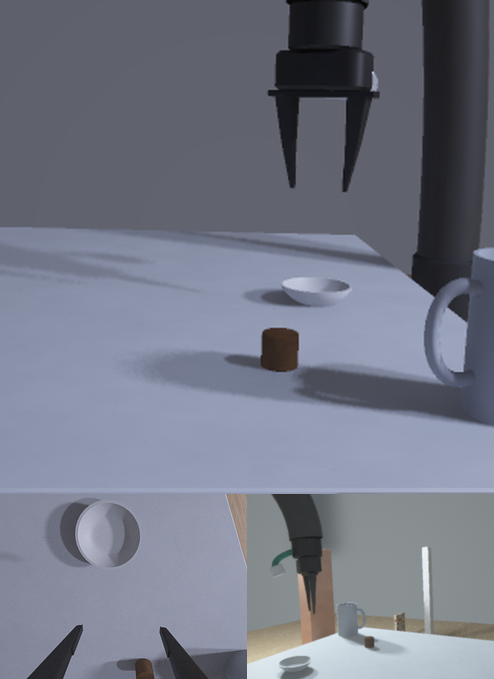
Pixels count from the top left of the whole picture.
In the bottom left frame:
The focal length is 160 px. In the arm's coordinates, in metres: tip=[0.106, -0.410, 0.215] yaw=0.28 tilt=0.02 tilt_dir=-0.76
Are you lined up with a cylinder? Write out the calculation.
Cylinder: at (144, 669)
Where the gripper would land: (121, 572)
Error right in the picture ≈ 0.039 m
Error up in the picture ≈ -0.153 m
Picture right, in the arm's axes = (cos(yaw), sin(yaw)) = (cos(0.28), sin(0.28)) = (0.961, 0.276)
Picture up, in the arm's axes = (-sin(yaw), cos(yaw)) = (-0.276, 0.961)
Move = error right × picture right + error up × picture up = 0.039 × (0.961, 0.276) + (-0.153) × (-0.276, 0.961) = (0.080, -0.136) m
New position = tip + move = (0.106, -0.410) + (0.080, -0.136) = (0.186, -0.546) m
Distance to move = √(0.080² + (-0.136)²) = 0.158 m
Lined up (within 0.02 m)? 0.158 ≥ 0.02, so no
